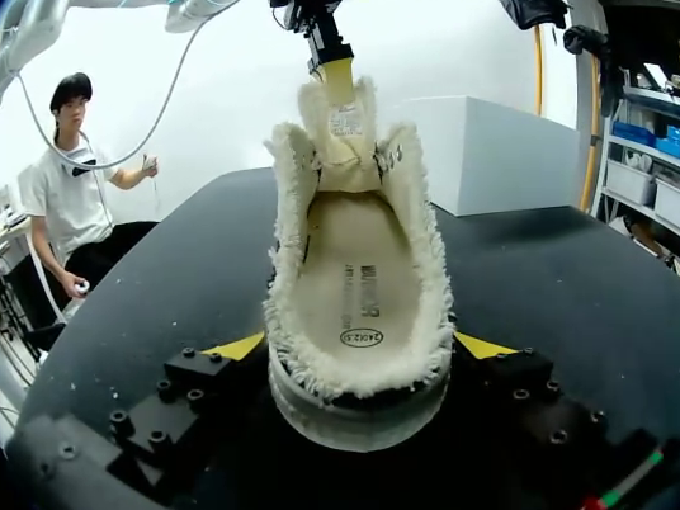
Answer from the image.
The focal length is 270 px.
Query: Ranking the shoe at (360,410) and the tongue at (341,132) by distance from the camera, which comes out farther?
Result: The tongue.
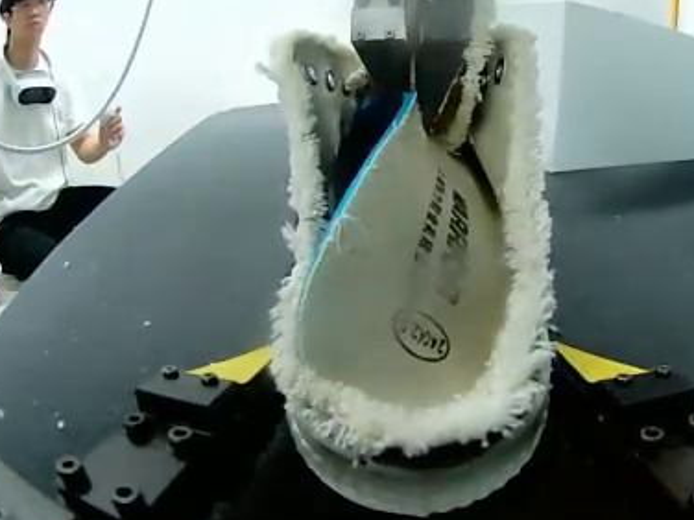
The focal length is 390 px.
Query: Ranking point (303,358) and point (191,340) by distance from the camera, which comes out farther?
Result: Point (191,340).
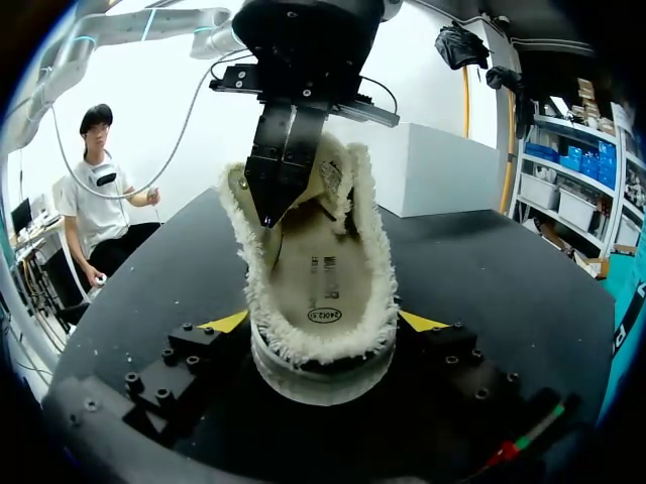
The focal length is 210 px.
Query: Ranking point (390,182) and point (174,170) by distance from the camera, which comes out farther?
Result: Point (174,170).
